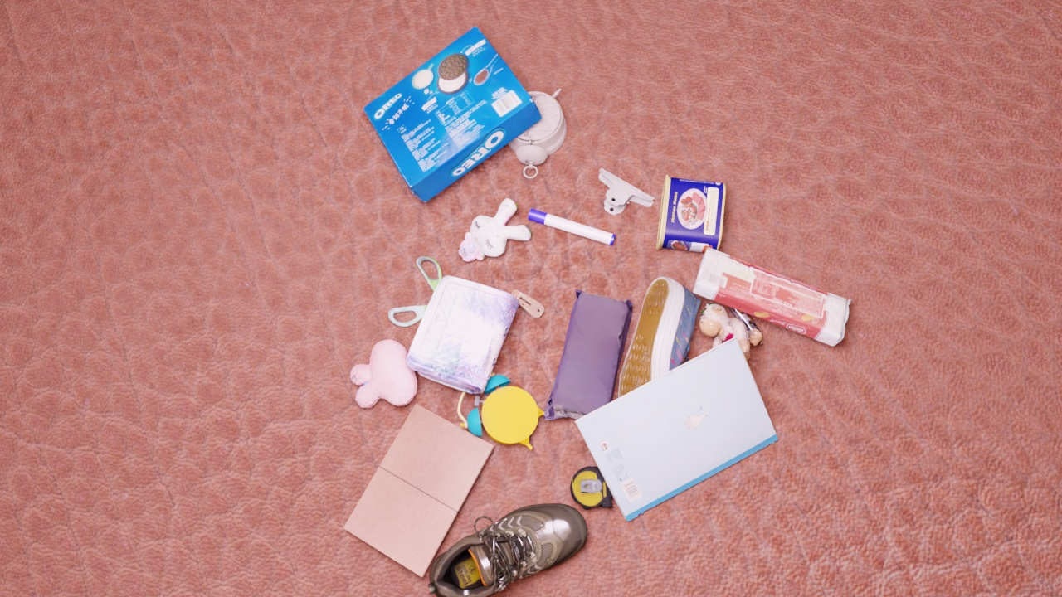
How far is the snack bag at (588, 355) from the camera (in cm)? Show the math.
Edge pixels: (605, 296), (572, 418)
True size across the view ≈ 18.9 cm
Size in the image = √((605 - 572)² + (418 - 296)²) = 126 px
Focal length ≈ 760 px
Distance from the camera = focal length · true size / size in the image = 760 · 18.9 / 126 = 114.0 cm
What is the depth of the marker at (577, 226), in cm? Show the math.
Edge pixels: (528, 213), (614, 240)
True size across the view ≈ 14.5 cm
Size in the image = √((614 - 528)² + (240 - 213)²) = 90 px
Distance from the camera = focal length · true size / size in the image = 760 · 14.5 / 90 = 122.4 cm
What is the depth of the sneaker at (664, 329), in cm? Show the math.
Edge pixels: (663, 276), (622, 395)
True size across the view ≈ 18.6 cm
Size in the image = √((663 - 622)² + (395 - 276)²) = 126 px
Distance from the camera = focal length · true size / size in the image = 760 · 18.6 / 126 = 112.2 cm
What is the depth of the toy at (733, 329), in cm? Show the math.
Edge pixels: (699, 316), (761, 342)
True size across the view ≈ 9.8 cm
Size in the image = √((761 - 699)² + (342 - 316)²) = 67 px
Distance from the camera = focal length · true size / size in the image = 760 · 9.8 / 67 = 111.2 cm
